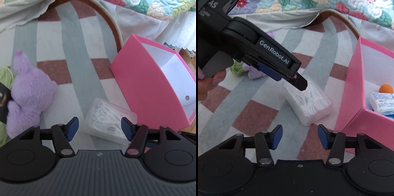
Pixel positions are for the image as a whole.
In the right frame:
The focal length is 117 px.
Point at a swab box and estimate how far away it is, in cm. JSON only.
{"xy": [309, 104], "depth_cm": 19.5}
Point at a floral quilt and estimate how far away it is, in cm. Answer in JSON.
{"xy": [331, 2], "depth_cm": 24.6}
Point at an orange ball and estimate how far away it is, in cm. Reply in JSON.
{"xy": [385, 89], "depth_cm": 21.6}
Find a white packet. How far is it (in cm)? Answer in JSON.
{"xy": [385, 103], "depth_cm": 17.5}
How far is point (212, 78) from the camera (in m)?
0.102
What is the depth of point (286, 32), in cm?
38.8
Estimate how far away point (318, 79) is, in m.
0.270
